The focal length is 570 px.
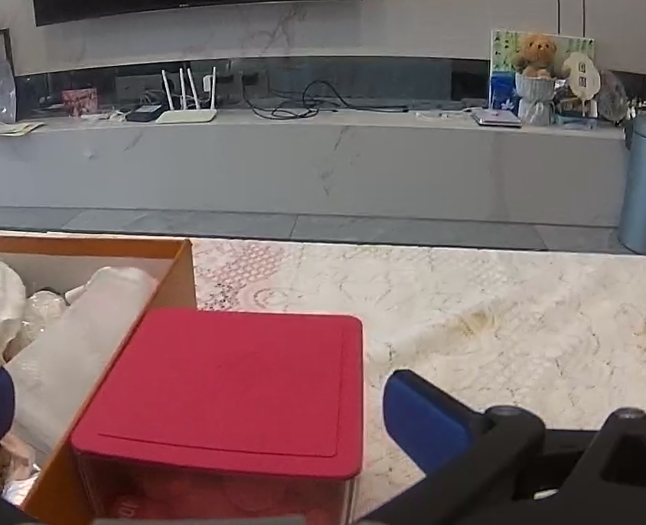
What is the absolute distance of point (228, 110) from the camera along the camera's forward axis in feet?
6.35

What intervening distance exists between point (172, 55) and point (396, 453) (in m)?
1.90

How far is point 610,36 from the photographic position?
176.2 cm

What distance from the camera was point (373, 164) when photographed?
1800 mm

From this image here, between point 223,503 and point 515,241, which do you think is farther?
point 515,241

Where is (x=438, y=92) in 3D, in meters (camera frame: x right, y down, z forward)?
(0.423, -0.588, 1.950)

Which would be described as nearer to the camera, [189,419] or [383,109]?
[189,419]

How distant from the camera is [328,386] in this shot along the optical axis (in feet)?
0.81

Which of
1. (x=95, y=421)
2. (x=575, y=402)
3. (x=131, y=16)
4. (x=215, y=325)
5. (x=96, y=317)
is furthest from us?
(x=131, y=16)

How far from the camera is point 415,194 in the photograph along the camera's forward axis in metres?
1.82

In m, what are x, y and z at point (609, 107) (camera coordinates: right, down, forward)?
(1.026, -0.510, 1.781)

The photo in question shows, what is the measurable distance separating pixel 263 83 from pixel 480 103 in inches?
30.75

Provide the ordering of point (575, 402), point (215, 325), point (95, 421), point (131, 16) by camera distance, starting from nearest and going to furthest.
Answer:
1. point (95, 421)
2. point (215, 325)
3. point (575, 402)
4. point (131, 16)

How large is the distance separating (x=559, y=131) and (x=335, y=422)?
1.73 m

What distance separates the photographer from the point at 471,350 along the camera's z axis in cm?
47.9

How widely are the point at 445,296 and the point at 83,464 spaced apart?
410 millimetres

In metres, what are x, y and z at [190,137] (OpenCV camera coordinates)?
(-0.430, -0.412, 1.822)

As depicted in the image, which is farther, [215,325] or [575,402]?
[575,402]

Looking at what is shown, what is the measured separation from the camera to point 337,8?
6.008 ft

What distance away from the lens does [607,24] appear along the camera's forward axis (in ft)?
5.72

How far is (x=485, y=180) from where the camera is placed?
5.850ft

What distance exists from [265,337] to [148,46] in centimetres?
195.0
